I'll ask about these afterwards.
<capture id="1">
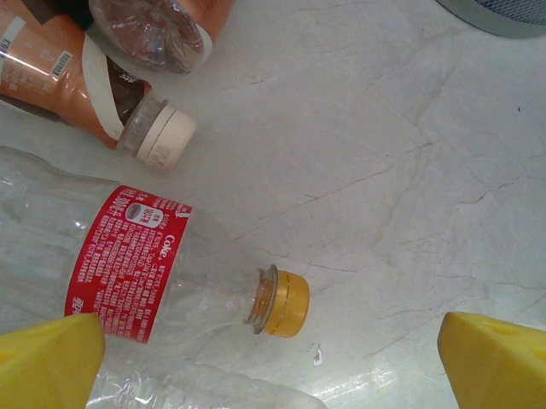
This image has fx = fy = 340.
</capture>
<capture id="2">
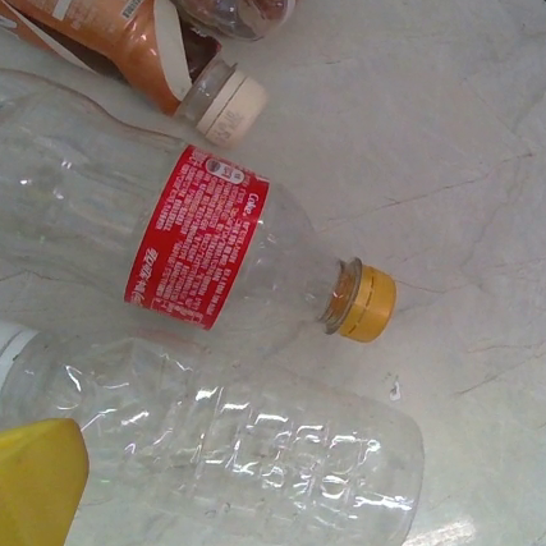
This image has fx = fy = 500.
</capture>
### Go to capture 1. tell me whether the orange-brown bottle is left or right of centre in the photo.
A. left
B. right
A

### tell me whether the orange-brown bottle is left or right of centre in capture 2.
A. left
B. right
A

